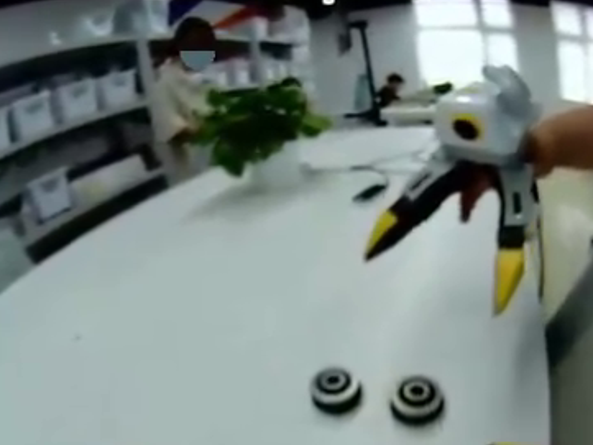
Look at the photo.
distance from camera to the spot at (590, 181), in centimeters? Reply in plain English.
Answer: Measured from the camera, the spot at (590, 181) is 296.7 centimeters away.
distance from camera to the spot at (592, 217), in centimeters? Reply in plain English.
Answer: Measured from the camera, the spot at (592, 217) is 212.7 centimeters away.
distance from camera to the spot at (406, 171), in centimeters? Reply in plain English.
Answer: Measured from the camera, the spot at (406, 171) is 92.6 centimeters away.
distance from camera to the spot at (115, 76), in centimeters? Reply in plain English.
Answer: Measured from the camera, the spot at (115, 76) is 203.8 centimeters away.
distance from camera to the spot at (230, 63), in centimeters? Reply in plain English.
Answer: Measured from the camera, the spot at (230, 63) is 328.7 centimeters away.
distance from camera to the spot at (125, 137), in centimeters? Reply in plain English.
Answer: Measured from the camera, the spot at (125, 137) is 270.3 centimeters away.
